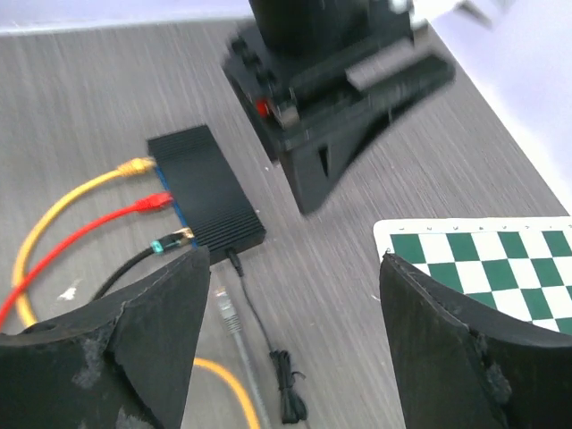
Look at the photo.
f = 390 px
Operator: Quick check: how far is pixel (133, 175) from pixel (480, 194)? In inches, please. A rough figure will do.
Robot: ~17 in
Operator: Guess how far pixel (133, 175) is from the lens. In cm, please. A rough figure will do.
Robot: ~40 cm
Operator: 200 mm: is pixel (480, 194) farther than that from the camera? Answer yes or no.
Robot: Yes
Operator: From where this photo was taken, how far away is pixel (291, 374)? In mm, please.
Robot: ~334 mm
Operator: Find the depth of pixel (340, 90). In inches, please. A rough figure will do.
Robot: ~8 in
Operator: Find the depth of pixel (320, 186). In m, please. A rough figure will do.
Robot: ~0.24 m
